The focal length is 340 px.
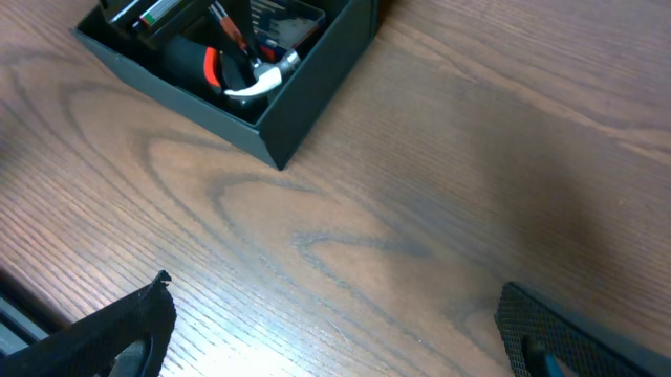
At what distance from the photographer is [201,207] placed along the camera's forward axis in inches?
12.18

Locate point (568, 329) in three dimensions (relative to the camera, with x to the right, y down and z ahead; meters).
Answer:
(0.049, 0.029, 0.069)

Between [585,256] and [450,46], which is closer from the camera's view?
[585,256]

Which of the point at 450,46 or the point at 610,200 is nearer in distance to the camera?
the point at 610,200

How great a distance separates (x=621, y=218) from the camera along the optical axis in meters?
0.290

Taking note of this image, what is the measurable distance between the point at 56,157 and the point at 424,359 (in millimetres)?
388

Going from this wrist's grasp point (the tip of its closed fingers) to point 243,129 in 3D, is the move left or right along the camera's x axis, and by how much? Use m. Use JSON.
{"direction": "left", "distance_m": 0.066}

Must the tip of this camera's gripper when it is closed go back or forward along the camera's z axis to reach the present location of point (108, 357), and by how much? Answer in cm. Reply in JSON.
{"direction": "back", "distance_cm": 2.6}

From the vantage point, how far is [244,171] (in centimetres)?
31.9

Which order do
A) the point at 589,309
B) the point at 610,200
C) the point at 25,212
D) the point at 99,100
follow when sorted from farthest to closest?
the point at 99,100 > the point at 25,212 > the point at 610,200 > the point at 589,309

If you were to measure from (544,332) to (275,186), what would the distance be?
0.261 m

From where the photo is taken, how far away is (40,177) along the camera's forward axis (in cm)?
32.7

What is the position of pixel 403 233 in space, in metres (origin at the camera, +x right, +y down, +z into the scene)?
(0.061, 0.040, 0.295)

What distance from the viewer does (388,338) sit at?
0.268 meters

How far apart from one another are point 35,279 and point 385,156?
1.081 feet

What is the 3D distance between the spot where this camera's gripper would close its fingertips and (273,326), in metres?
0.202

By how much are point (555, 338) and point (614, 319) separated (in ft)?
0.888

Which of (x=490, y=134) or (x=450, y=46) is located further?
(x=450, y=46)

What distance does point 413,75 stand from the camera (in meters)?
0.347

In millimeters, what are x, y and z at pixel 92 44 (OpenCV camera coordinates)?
(-202, -120, 284)

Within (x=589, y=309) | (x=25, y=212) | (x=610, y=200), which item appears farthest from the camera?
(x=25, y=212)

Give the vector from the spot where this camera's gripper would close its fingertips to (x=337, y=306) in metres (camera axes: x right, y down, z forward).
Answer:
(0.004, 0.063, 0.183)

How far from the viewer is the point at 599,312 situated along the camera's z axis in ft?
0.876

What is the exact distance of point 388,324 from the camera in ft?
0.890

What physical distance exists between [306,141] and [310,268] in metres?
0.119

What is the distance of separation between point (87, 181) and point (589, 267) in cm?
45.5

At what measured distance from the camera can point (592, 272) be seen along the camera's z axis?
0.277 meters
